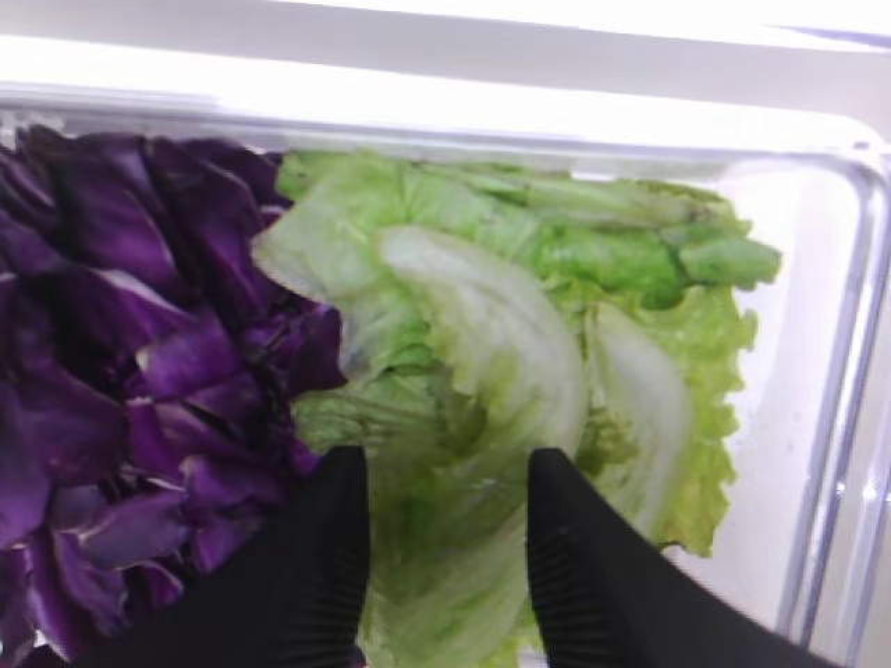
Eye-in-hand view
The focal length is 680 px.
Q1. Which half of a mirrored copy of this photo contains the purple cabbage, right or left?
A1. right

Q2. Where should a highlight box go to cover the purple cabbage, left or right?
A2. left

